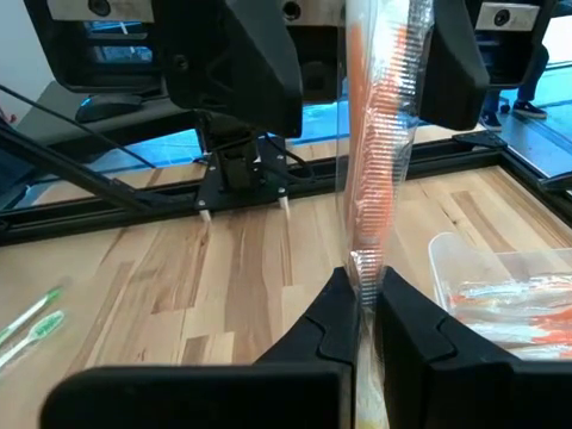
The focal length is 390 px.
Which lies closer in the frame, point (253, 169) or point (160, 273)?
point (160, 273)

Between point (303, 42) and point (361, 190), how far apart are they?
0.281ft

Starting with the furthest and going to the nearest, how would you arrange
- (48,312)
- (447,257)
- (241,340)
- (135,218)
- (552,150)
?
(552,150) > (135,218) > (48,312) > (241,340) > (447,257)

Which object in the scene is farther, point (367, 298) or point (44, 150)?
point (44, 150)

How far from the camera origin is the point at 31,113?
0.91 m

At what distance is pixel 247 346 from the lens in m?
0.34

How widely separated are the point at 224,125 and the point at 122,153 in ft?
1.37

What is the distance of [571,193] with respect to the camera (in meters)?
0.41

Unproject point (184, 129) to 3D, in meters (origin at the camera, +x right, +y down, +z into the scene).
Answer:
(-0.208, -0.177, 0.825)

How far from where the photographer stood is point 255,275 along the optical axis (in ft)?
1.37

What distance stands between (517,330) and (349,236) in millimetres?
234

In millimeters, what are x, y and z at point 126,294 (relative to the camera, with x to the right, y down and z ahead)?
(-168, 86, 430)

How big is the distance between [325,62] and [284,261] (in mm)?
299

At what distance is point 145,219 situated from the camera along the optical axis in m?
0.55

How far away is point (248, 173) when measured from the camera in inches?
20.81

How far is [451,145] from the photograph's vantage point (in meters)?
0.56

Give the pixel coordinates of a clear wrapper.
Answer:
(377, 142)

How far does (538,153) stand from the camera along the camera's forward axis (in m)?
2.33
